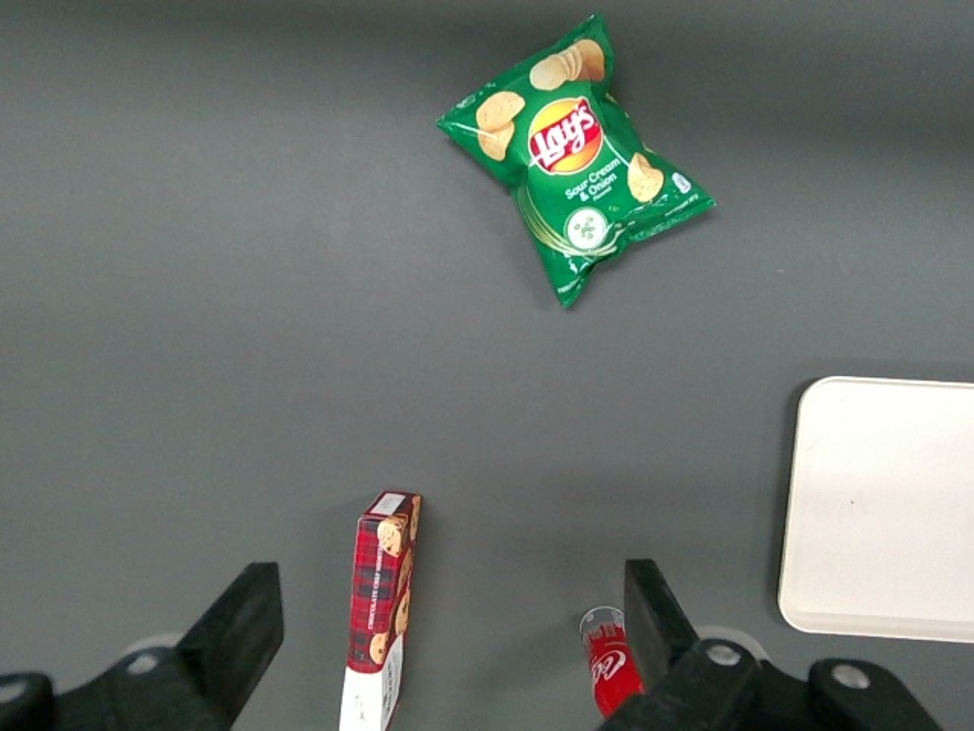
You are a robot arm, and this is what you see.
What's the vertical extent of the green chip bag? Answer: 7.8 centimeters
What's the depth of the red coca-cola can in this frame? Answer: 50.6 centimeters
